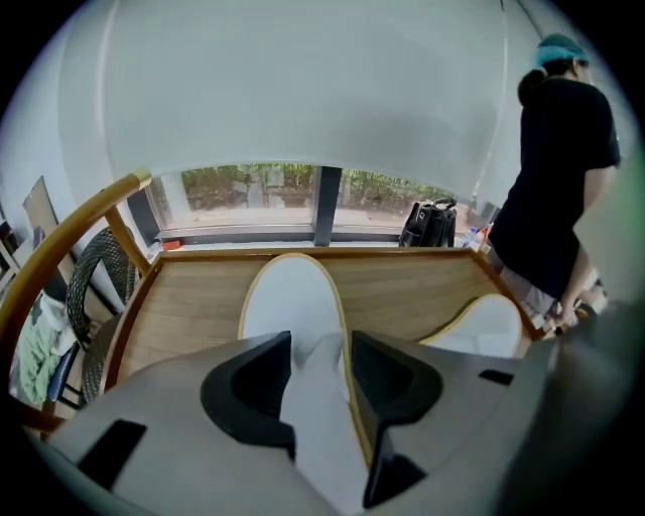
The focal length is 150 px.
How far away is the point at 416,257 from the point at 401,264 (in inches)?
1.83

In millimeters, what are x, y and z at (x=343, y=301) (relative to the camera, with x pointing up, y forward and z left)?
(-54, 181, -26)

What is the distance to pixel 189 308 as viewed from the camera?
14.2 cm

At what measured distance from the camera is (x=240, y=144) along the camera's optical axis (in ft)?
1.224

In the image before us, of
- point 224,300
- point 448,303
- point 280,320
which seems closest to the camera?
point 280,320

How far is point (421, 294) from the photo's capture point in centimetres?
19.9

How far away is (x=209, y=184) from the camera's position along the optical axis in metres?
0.678

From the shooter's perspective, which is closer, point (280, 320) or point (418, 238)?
point (280, 320)

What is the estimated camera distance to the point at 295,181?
71.7cm

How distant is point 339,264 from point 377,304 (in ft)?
0.257

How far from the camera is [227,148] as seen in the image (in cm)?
37.0

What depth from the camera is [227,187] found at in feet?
2.325

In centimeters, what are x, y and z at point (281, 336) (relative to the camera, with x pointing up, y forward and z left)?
(-4.9, 8.8, 2.5)

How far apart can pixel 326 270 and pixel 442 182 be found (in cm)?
75.6

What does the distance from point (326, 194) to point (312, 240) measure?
250 mm

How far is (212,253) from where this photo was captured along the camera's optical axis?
0.196 m

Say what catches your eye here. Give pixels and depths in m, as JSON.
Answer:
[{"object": "slipper", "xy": [288, 297], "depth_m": 0.138}]

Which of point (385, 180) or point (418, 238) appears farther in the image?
point (385, 180)
